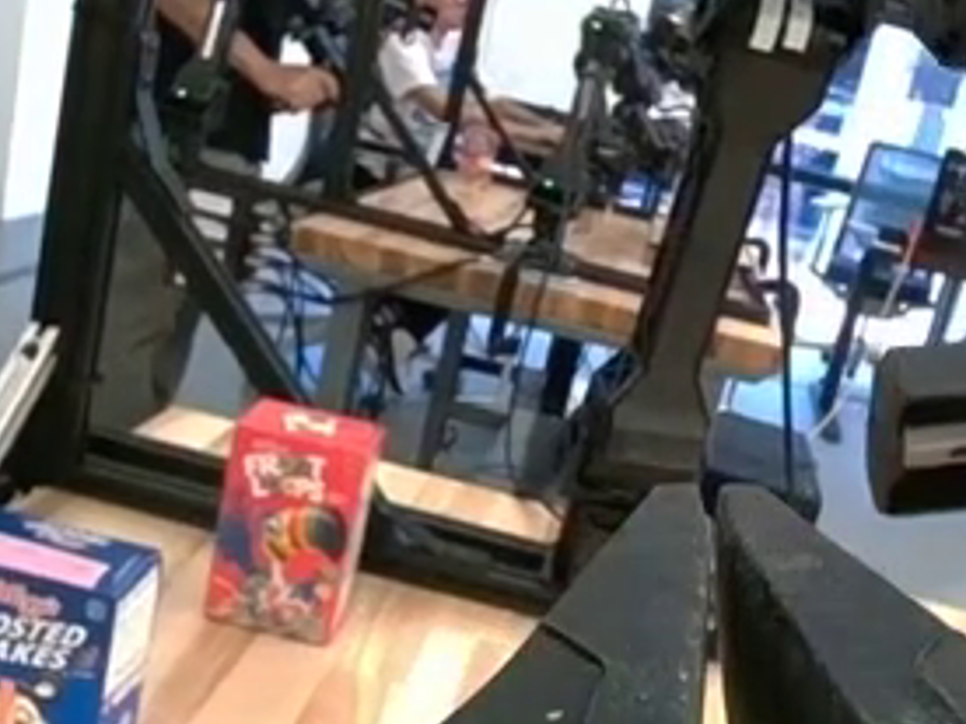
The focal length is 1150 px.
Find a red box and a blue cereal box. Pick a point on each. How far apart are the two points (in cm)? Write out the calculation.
Red box: at (306, 452), depth ~ 60.7 cm
Blue cereal box: at (36, 589), depth ~ 41.6 cm
Gap across the image ~ 5.8 cm
Depth gap = 60.7 - 41.6 = 19.1 cm
Distance = sqrt(gap across the image**2 + depth gap**2) = sqrt(5.8**2 + 19.1**2) = 20.0 cm
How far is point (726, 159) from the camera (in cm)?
63.2
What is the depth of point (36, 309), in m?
0.702
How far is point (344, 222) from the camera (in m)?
1.792
